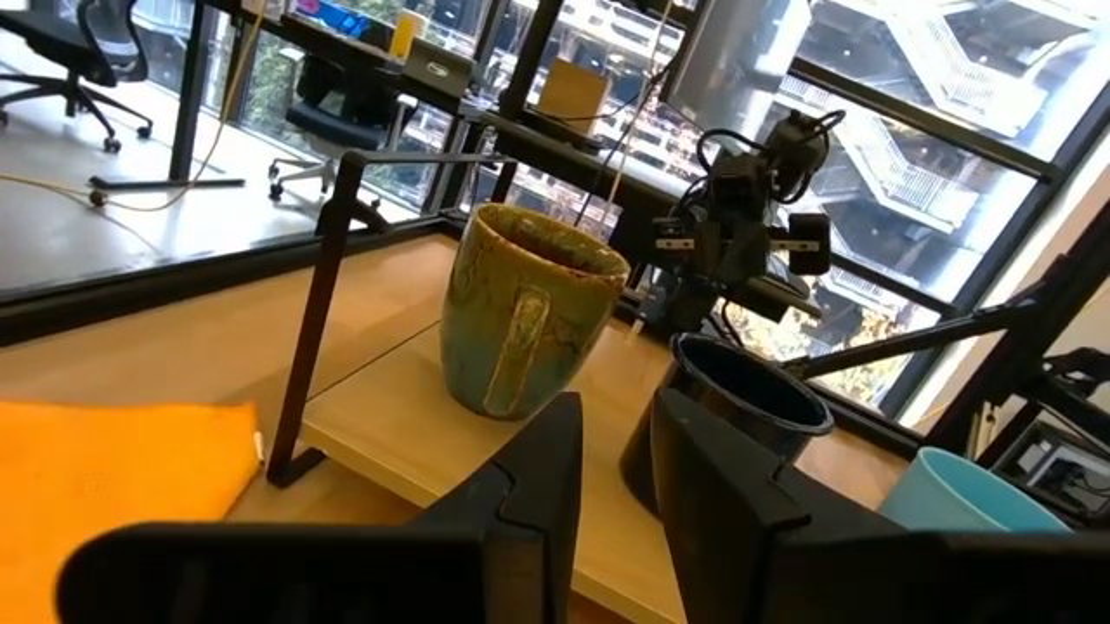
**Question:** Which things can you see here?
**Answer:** Mug, black cup, light blue cup, wooden shelf, orange cloth, robot arm, gripper fingers, office chairs, desks, windows

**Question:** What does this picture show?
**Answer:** It shows a gripper's view of cups on and around a small wooden shelf on a table, in an office with large windows.

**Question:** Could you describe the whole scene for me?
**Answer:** Black gripper fingers reach toward a small wooden shelf with a black frame, which holds a glazed mug and a black cup. An orange cloth lies to the left, a light blue cup sits to the right, and a black robot arm stands behind the shelf. In the background are office chairs, desks and tall windows looking out on a building with outdoor stairs.

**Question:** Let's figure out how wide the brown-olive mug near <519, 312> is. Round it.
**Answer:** 9 centimeters

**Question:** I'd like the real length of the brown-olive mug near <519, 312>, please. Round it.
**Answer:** 14 centimeters

